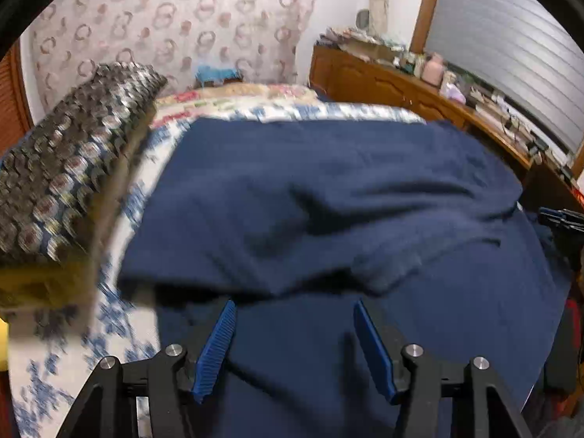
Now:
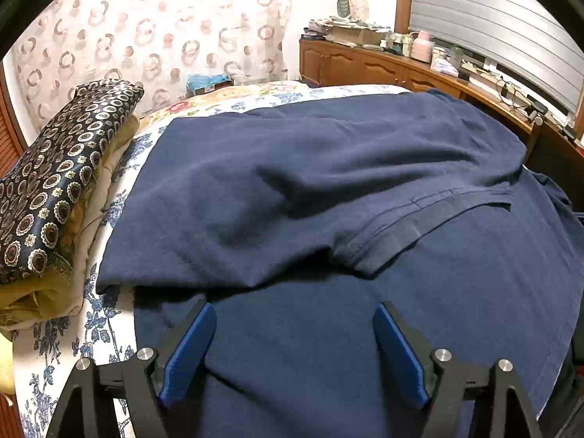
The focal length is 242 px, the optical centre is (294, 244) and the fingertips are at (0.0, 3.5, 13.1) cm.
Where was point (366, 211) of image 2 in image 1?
[378, 236]
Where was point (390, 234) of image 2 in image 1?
[397, 259]
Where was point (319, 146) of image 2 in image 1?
[340, 169]
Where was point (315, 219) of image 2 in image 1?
[334, 239]
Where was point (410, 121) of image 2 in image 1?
[421, 153]
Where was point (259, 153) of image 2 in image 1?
[284, 168]
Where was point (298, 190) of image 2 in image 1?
[321, 210]
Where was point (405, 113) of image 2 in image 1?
[416, 144]
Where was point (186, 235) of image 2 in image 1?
[216, 240]
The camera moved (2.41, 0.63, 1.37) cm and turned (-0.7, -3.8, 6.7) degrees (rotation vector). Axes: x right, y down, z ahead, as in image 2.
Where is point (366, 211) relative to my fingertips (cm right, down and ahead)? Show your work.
Same point in image 1: (378, 236)
Lens distortion: small
Without the rotation = (378, 236) rotated by (0.7, 3.8, -6.7) degrees = (395, 222)
Parallax in x = 395 − 366 = 29 px
Pixels from centre = 395 − 294 = 101 px
Depth = (focal length × move right − pixels from centre × move ahead) ÷ parallax = (242 × 2.41 − 101 × 1.37) ÷ 29 = (583.22 − 138.37) ÷ 29 = 444.85 ÷ 29 = 15.3 cm
Right of the camera = (x − centre x) × depth ÷ focal length = (366 − 294) × 15.3 ÷ 242 = 4.6 cm
Down from the camera = (y − centre y) × depth ÷ focal length = (211 − 244) × 15.3 ÷ 242 = -2.1 cm
From the fingertips = (right, down, depth) − fingertips = (4.6, -2.1, 15.3) − (0.0, 3.5, 13.1) = (4.6, -5.6, 2.2) cm
Between the fingers? no
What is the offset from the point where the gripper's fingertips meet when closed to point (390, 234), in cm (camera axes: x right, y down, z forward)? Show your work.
Same point in image 1: (397, 259)
Lens distortion: too large to triangulate
Estimated depth ≈ 13.6 cm
Right of the camera ≈ 5.8 cm
Down from the camera ≈ -0.6 cm
From the fingertips = (right, down, depth) − fingertips = (5.8, -0.6, 13.6) − (0.0, 3.5, 13.1) = (5.8, -4.1, 0.5) cm
Between the fingers? no
